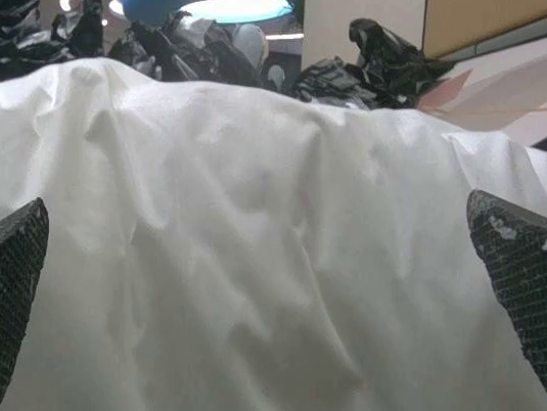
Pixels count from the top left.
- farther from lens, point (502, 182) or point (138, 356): Point (502, 182)
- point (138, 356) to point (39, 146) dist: 116 mm
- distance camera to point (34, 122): 299 mm
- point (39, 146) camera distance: 293 mm
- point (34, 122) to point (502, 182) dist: 310 mm
